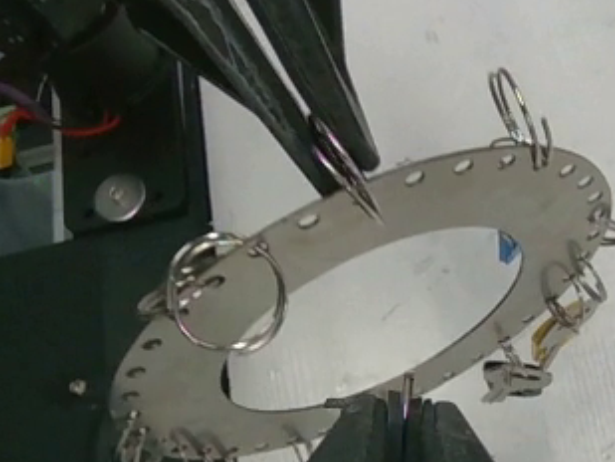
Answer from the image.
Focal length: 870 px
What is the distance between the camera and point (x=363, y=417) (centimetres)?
12.9 cm
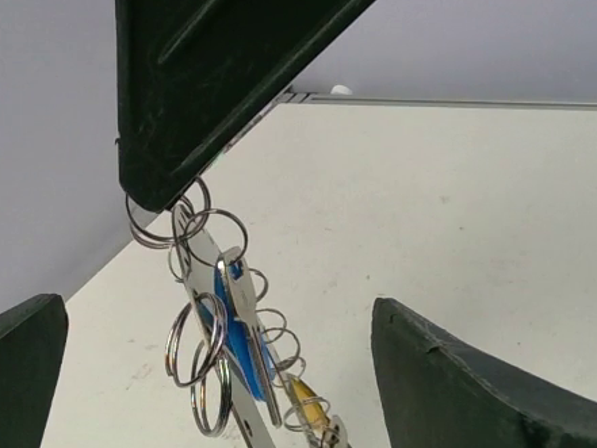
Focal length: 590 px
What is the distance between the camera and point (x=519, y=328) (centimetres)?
49.8 cm
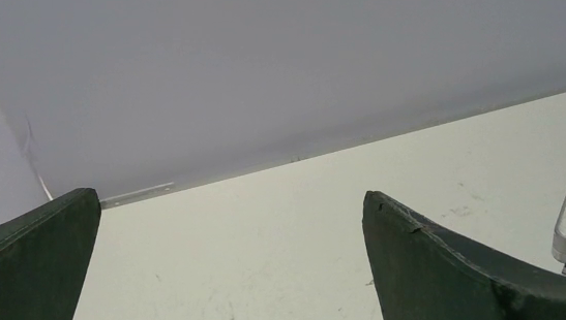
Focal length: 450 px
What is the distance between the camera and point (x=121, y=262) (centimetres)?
62.4 cm
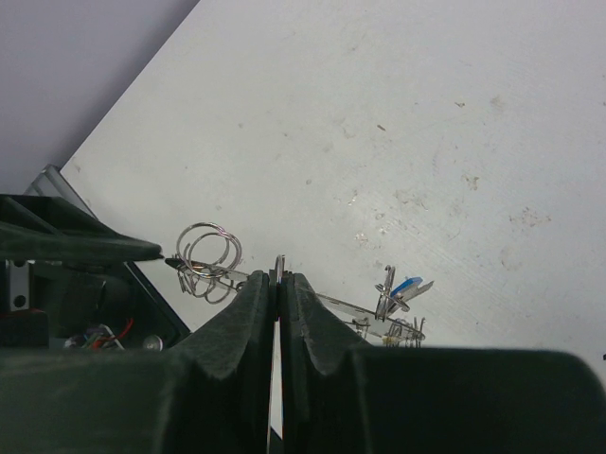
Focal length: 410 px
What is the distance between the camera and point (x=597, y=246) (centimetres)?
40.6 cm
